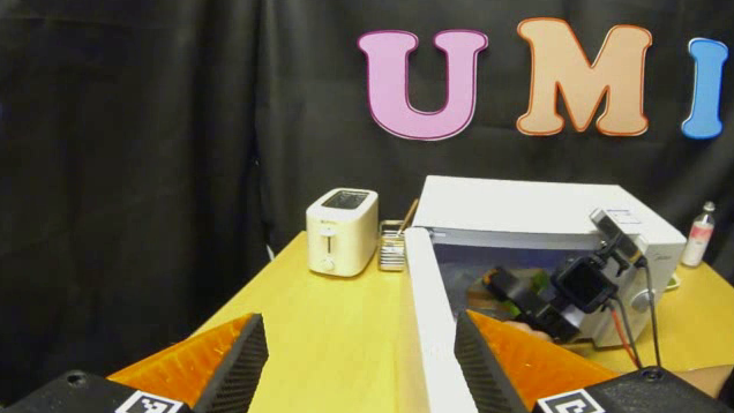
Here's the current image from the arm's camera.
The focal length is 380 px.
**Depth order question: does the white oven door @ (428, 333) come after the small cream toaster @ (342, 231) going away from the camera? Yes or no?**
no

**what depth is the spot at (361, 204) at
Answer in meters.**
The depth is 0.754 meters.

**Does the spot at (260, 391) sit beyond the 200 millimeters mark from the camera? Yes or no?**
yes

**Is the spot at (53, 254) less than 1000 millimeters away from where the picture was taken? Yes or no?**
yes

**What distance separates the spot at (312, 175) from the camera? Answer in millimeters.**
The spot at (312, 175) sits about 955 millimeters away.

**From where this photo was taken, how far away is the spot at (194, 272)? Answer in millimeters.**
Looks like 774 millimeters.

